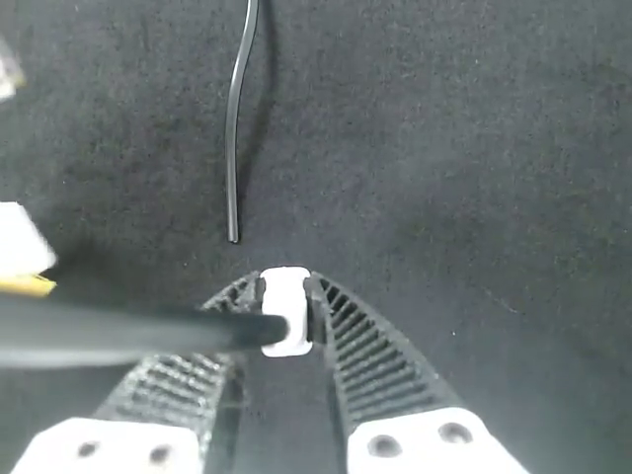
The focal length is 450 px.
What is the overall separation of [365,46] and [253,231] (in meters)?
0.102

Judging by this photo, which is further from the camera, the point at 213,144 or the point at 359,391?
the point at 213,144

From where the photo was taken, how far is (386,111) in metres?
0.210

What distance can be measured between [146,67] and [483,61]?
0.158m

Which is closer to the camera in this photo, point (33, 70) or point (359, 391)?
point (359, 391)

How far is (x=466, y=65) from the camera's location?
21.1 cm

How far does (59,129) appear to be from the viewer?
0.211 metres

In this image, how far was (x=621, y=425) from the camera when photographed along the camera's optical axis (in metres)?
0.199

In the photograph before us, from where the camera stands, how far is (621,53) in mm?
211

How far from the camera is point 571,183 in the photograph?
207 mm

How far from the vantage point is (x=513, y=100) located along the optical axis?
0.210 meters

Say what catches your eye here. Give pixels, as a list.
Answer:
- small white plug (287, 311)

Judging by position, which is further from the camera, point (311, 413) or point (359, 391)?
point (311, 413)

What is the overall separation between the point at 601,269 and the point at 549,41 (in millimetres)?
108

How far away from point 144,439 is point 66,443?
12 millimetres

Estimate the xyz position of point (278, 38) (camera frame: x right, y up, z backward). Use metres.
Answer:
(-0.015, 0.091, -0.213)

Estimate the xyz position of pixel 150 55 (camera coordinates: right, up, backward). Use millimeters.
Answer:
(-75, 82, -213)

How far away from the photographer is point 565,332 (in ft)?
0.664
